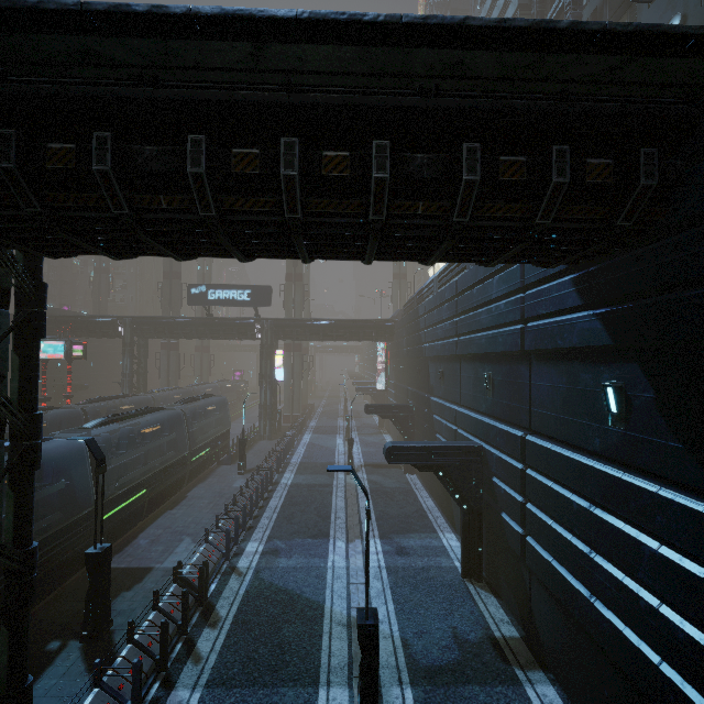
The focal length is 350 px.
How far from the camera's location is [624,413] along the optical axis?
6777 mm

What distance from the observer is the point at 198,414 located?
2483cm

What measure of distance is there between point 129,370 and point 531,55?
128 ft

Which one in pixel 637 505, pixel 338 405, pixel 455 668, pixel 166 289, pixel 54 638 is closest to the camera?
pixel 637 505

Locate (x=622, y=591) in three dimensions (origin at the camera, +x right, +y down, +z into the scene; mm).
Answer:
(5005, 4434, 6523)

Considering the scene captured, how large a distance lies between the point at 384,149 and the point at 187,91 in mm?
2884

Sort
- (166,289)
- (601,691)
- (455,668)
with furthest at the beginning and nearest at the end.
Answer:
(166,289) > (455,668) > (601,691)

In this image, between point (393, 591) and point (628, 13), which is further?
point (628, 13)

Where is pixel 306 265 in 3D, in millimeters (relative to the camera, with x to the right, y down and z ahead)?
(-7165, -13554, 55250)

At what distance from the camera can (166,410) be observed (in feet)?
71.7

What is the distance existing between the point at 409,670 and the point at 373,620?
3.25 metres

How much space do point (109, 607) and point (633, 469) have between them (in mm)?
14065

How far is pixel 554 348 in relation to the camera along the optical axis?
8688mm

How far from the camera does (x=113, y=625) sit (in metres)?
10.5

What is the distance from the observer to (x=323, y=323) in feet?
114

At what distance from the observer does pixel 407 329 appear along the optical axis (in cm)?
2842

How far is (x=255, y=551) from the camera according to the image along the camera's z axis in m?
14.7

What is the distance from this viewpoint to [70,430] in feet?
73.7

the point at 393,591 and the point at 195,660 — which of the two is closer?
the point at 195,660

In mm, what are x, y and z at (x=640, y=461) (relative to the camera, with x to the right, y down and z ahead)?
(5255, 1992, 6406)

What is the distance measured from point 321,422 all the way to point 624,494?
40.6m

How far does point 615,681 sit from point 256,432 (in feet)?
104
